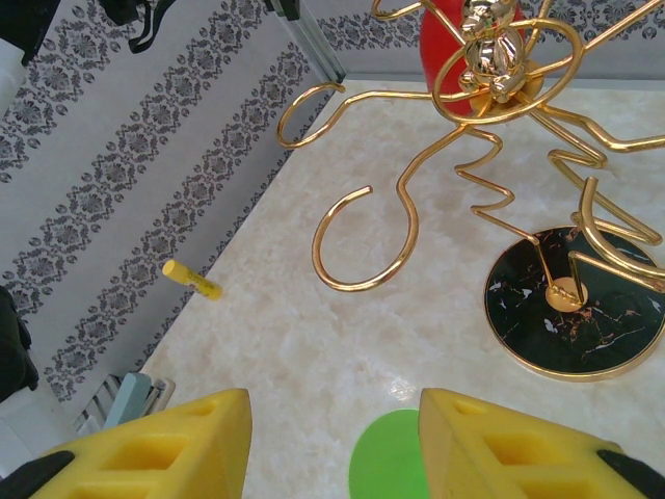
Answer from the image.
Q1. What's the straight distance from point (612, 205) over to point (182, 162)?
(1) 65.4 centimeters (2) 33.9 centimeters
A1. (1)

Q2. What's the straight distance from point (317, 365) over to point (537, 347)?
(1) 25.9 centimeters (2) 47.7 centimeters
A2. (1)

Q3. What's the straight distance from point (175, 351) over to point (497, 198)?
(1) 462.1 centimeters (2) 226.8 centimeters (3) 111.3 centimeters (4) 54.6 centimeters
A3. (4)

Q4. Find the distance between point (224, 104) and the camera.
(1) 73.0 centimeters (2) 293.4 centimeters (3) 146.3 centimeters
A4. (1)

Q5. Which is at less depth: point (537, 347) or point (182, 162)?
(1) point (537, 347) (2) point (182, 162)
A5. (1)

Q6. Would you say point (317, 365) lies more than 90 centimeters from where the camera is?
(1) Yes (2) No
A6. (2)

